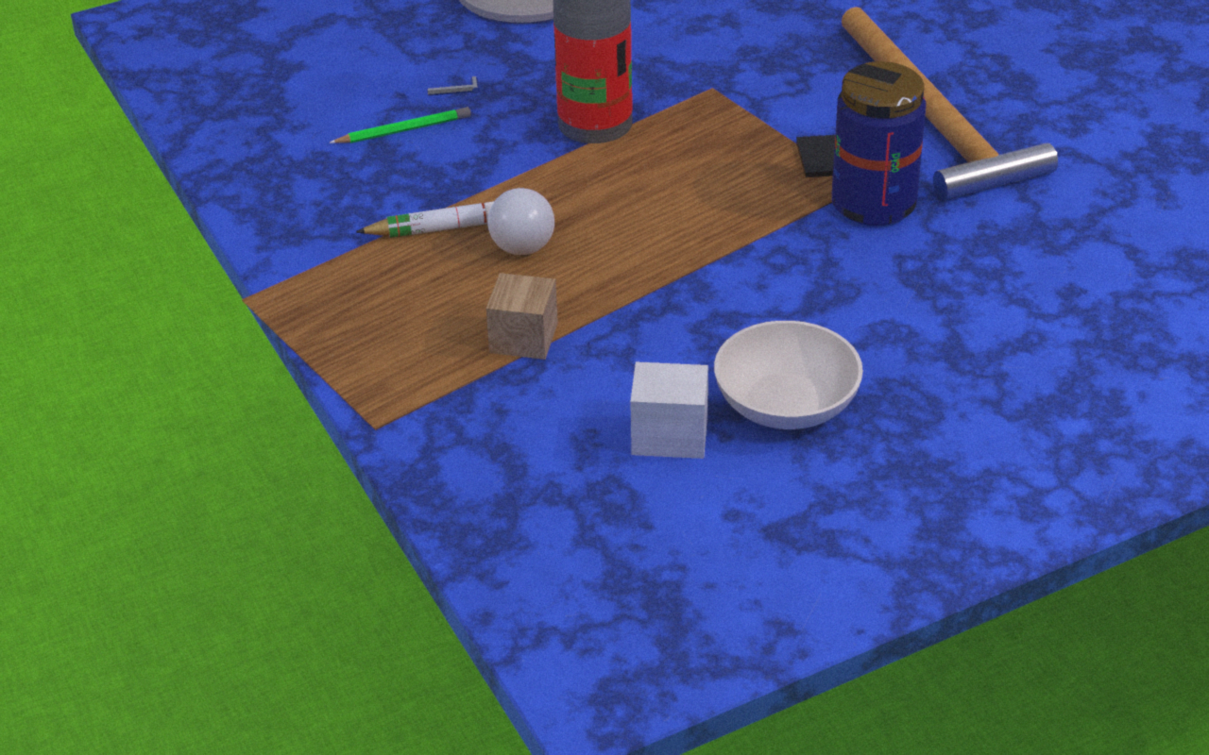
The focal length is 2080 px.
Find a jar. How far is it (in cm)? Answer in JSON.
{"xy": [878, 142], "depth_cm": 174.1}
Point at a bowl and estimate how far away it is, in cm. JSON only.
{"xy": [788, 374], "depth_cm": 165.5}
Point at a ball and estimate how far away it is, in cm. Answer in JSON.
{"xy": [520, 221], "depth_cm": 174.4}
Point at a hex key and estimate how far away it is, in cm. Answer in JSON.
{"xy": [455, 89], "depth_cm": 197.6}
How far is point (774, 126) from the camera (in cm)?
192.6
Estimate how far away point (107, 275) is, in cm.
282.1
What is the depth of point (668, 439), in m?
1.58
